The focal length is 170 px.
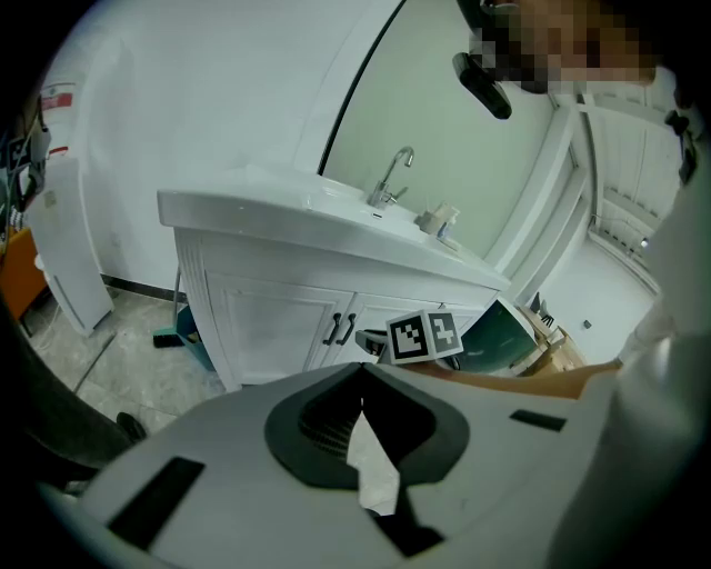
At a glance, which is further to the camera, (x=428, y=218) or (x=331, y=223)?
(x=428, y=218)

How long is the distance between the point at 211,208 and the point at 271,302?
0.672ft

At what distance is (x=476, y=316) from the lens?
60.7 centimetres

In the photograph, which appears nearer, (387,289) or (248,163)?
(387,289)

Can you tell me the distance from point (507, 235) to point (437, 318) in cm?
166.3

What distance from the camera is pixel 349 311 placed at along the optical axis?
389 millimetres

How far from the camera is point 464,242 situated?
1209mm

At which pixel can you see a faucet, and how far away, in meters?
[382,193], 0.633 meters

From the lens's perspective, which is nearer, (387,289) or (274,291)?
(274,291)

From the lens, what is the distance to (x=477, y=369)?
1034mm

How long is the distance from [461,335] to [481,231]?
1.006 m

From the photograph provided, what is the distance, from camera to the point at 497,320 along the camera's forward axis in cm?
76.1

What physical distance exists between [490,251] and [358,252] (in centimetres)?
167.0

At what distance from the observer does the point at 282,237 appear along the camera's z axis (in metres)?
0.209

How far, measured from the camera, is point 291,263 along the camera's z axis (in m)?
0.271

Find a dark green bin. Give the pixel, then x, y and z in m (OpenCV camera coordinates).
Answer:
(499, 335), at (0.825, 0.300, 0.792)

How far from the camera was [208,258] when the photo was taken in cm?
21.8

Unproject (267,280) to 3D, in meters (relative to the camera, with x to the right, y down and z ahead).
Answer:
(-0.164, -0.006, 0.278)

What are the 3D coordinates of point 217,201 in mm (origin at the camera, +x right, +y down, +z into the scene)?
(-168, -98, 152)
